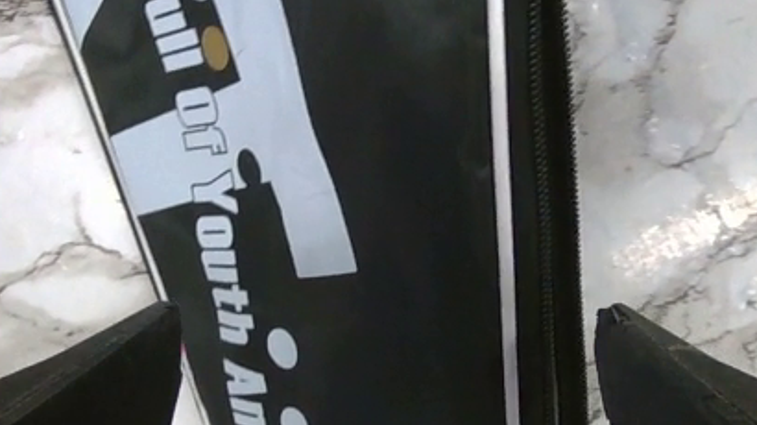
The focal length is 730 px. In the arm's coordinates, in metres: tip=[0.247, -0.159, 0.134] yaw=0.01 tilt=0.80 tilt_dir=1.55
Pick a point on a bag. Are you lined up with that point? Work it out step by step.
Bag: at (360, 182)
Spot straight below the gripper: (390, 302)
Gap right in the picture ≈ -0.007 m
Gap up in the picture ≈ 0.027 m
Picture right, in the arm's axes = (cos(yaw), sin(yaw)) = (cos(0.01), sin(0.01)) = (1.000, 0.010)
Picture up, in the arm's axes = (-sin(yaw), cos(yaw)) = (-0.010, 1.000)
Move = gap right * picture right + gap up * picture up = -0.007 * (1.000, 0.010) + 0.027 * (-0.010, 1.000) = (-0.007, 0.027) m
Goal = tip + move = (0.247, -0.159) + (-0.007, 0.027) = (0.240, -0.132) m
Length of the move = sqrt((-0.007)^2 + 0.027^2) = 0.028 m
Lined up (within 0.02 m)? 0.028 >= 0.02, so no
